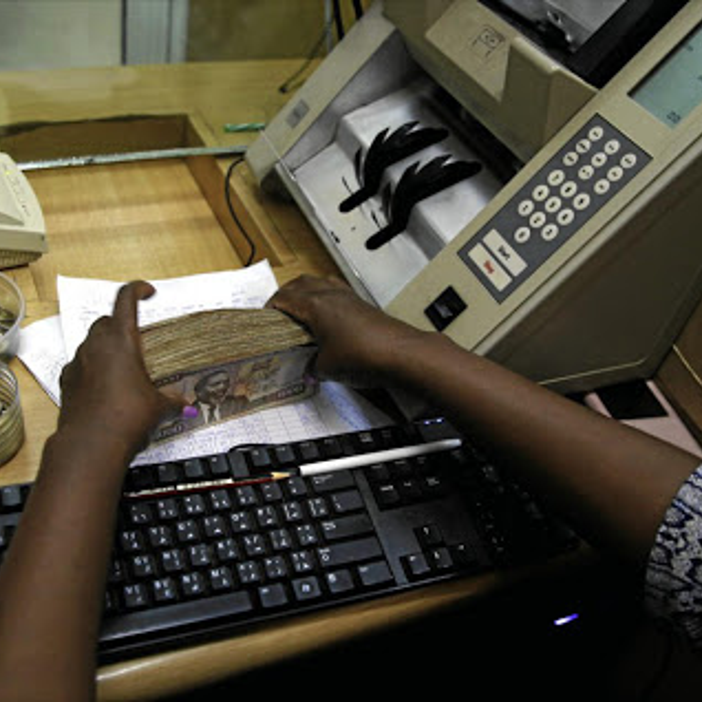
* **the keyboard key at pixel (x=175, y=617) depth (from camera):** 622 mm
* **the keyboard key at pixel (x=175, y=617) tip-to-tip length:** 95 mm
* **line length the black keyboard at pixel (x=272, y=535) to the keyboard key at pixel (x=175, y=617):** 86 mm
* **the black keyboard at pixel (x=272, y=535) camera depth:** 666 mm
